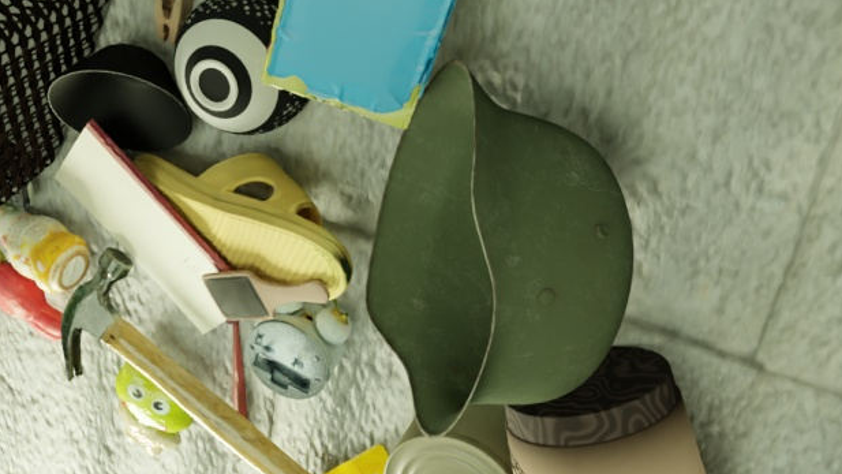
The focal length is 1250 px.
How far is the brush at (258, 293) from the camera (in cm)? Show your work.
Edges: (212, 298), (324, 286)
True span parallel to the image plane ≈ 9.4 cm
Span in pixels = √((324 − 212)² + (298 − 286)²) = 113 px
Distance = focal length × true span / span in pixels = 1250 × 9.4 / 113 = 104.0 cm
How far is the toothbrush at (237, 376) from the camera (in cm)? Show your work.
Edges: (237, 322), (241, 416)
True span parallel to the image plane ≈ 9.1 cm
Span in pixels = √((241 − 237)² + (416 − 322)²) = 94 px
Distance = focal length × true span / span in pixels = 1250 × 9.1 / 94 = 121.0 cm
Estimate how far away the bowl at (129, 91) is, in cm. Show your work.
Edges: (47, 99), (183, 99)
True span parallel to the image plane ≈ 11.5 cm
Span in pixels = 183 − 47 = 136 px
Distance = focal length × true span / span in pixels = 1250 × 11.5 / 136 = 105.7 cm
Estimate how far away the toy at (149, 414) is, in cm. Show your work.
Edges: (115, 383), (180, 441)
True span parallel to the image plane ≈ 8.9 cm
Span in pixels = √((180 − 115)² + (441 − 383)²) = 87 px
Distance = focal length × true span / span in pixels = 1250 × 8.9 / 87 = 127.9 cm
